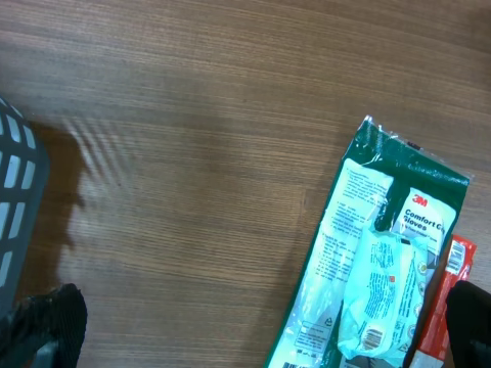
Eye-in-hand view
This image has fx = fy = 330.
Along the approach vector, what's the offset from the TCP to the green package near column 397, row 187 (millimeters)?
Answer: 220 mm
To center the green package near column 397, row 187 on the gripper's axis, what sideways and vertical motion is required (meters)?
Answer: right by 0.121 m, then down by 0.073 m
